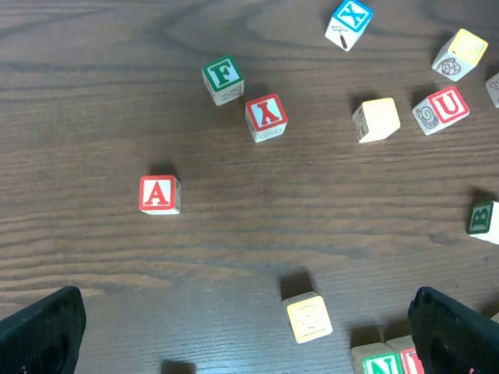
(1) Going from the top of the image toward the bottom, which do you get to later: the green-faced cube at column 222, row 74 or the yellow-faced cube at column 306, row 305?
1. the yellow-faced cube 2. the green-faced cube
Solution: 1. the yellow-faced cube
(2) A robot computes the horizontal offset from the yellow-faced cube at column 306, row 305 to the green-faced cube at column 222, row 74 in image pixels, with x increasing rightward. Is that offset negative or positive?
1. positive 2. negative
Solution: 2. negative
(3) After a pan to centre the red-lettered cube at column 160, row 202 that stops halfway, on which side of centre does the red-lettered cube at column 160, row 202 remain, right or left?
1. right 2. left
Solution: 2. left
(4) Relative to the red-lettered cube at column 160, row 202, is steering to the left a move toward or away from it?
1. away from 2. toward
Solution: 2. toward
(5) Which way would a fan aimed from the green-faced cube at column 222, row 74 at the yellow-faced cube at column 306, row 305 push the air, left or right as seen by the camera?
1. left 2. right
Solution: 2. right
